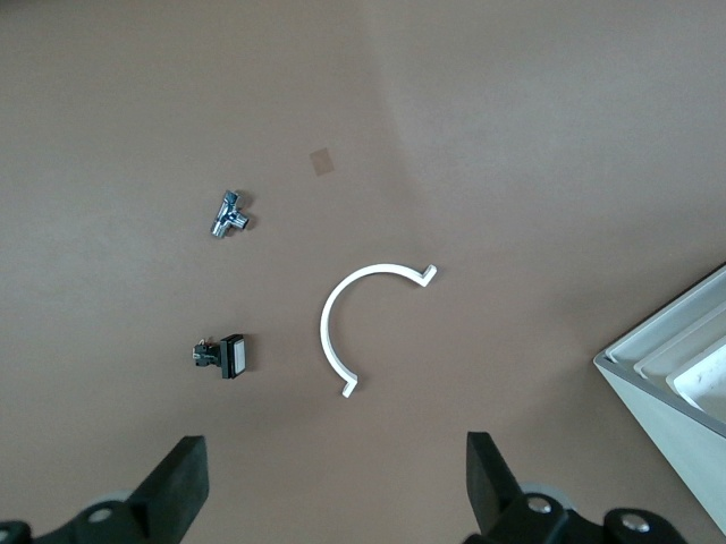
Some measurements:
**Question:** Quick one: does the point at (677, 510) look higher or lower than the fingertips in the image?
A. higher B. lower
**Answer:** B. lower

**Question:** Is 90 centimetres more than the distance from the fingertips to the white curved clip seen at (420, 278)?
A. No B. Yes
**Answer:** B. Yes

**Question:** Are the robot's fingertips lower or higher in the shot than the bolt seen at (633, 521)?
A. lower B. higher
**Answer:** B. higher

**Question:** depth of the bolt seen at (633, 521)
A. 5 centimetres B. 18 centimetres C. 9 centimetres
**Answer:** C. 9 centimetres

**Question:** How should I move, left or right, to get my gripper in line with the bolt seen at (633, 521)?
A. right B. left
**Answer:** A. right

